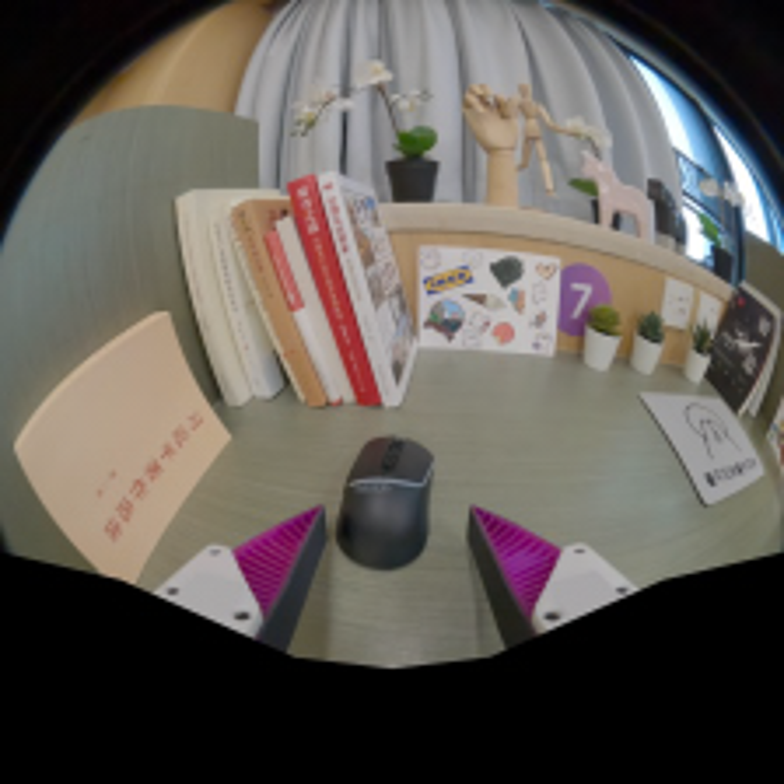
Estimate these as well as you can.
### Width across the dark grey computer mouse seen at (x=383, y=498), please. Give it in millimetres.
Approx. 60 mm

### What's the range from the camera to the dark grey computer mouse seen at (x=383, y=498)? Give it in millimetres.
Approx. 182 mm

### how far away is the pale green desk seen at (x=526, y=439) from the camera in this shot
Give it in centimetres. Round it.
Approx. 27 cm

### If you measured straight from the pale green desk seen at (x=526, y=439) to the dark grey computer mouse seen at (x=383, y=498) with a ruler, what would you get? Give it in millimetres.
Approx. 161 mm

